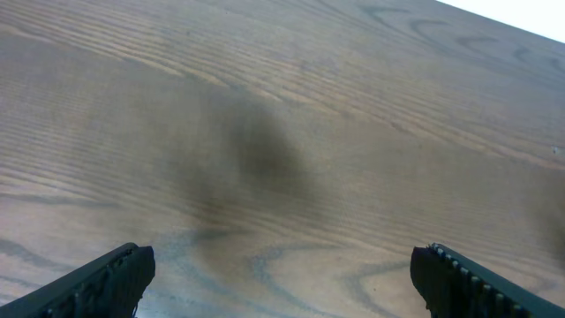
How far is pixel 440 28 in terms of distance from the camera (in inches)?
21.70

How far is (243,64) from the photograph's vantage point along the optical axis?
40.7cm

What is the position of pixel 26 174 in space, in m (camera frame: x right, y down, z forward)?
(-0.264, 0.015, 0.289)

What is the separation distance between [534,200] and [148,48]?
602 millimetres

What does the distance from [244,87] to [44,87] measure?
234 mm

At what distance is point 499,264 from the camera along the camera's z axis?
0.372 meters

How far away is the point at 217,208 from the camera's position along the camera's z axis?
0.319m

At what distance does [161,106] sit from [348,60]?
290 millimetres

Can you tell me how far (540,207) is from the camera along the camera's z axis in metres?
0.427

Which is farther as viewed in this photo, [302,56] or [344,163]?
[302,56]

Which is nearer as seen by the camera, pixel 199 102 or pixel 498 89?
pixel 199 102

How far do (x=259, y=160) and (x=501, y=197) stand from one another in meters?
0.360

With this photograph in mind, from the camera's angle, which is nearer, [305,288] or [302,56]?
[305,288]

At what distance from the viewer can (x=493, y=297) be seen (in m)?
0.066

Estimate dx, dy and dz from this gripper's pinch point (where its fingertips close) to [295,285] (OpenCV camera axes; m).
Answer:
(0.012, 0.101, 0.211)

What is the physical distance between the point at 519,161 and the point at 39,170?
0.653m

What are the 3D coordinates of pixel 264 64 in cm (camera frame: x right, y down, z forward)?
(-2.9, -13.9, 41.7)

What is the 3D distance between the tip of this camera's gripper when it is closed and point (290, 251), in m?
0.234

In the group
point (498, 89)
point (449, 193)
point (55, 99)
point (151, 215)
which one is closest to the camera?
point (151, 215)

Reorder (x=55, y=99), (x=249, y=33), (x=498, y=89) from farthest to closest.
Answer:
(x=498, y=89) > (x=249, y=33) > (x=55, y=99)

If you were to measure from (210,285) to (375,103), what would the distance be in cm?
33.4

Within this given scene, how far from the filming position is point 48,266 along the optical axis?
26.3 cm

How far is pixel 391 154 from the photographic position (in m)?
0.404

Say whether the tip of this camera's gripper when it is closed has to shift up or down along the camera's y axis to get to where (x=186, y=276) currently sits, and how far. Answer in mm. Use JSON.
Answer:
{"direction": "down", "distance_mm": 83}

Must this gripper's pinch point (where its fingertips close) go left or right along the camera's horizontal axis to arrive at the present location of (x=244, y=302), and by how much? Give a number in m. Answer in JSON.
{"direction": "left", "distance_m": 0.039}

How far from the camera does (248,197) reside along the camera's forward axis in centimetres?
33.3

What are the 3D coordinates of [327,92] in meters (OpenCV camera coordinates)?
(0.062, -0.099, 0.422)
